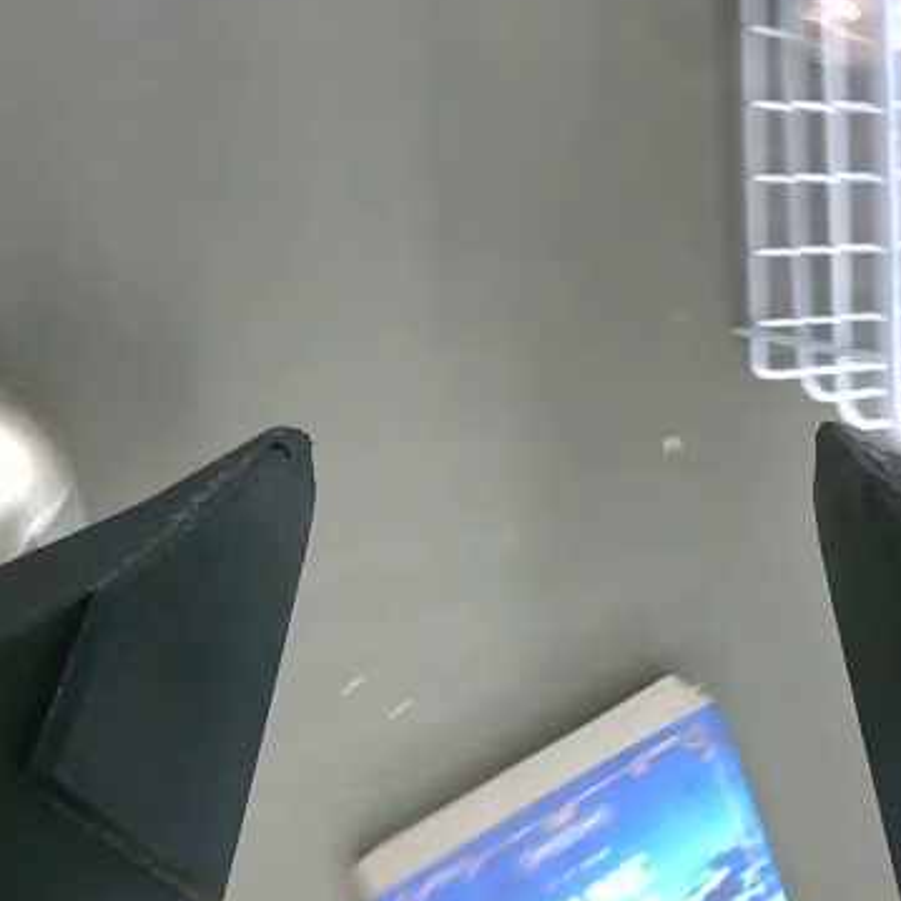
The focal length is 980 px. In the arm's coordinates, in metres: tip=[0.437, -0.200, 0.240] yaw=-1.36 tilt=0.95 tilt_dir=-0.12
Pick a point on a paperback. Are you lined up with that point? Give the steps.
Paperback: at (578, 862)
Spot straight below the gripper: (312, 382)
Gap right in the image ≈ 0.095 m
Gap up in the image ≈ -0.181 m
Image right, in the arm's axes = (cos(yaw), sin(yaw)) = (cos(-1.36), sin(-1.36)) = (0.209, -0.978)
Image up, in the arm's axes = (-sin(yaw), cos(yaw)) = (0.978, 0.209)
Move = gap right × image right + gap up × image up = 0.095 × (0.209, -0.978) + (-0.181) × (0.978, 0.209) = (-0.157, -0.131) m
Target = tip + move = (0.437, -0.200) + (-0.157, -0.131) = (0.280, -0.331) m
Length of the move = √((-0.157)² + (-0.131)²) = 0.204 m
Lined up (within 0.02 m)? 0.204 ≥ 0.02, so no
